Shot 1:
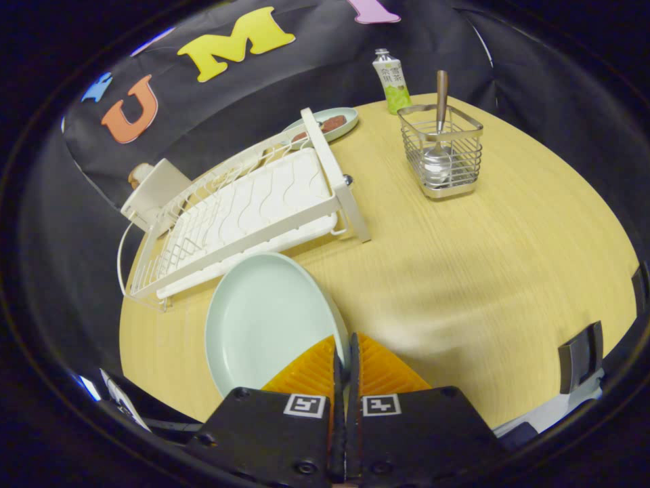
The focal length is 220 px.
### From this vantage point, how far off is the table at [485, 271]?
16.4 cm.

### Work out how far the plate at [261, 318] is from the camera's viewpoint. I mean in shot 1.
20.5 cm.

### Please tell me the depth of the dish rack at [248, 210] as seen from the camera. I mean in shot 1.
35.4 cm.

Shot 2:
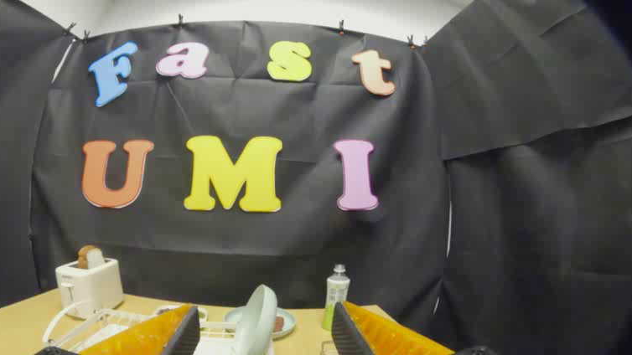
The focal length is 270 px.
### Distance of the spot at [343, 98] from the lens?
104.3 cm.

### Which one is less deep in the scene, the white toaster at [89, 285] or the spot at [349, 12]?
The white toaster at [89, 285].

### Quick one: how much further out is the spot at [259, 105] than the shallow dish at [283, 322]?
35.1 cm.

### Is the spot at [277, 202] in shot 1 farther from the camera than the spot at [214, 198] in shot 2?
No.

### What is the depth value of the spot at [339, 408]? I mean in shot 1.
6.4 cm.

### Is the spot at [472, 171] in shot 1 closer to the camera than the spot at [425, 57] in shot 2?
Yes.

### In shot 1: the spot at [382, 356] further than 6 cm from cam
Yes.

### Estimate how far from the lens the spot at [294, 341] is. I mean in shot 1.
17.5 cm.

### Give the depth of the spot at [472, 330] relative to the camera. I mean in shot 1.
13.9 cm.

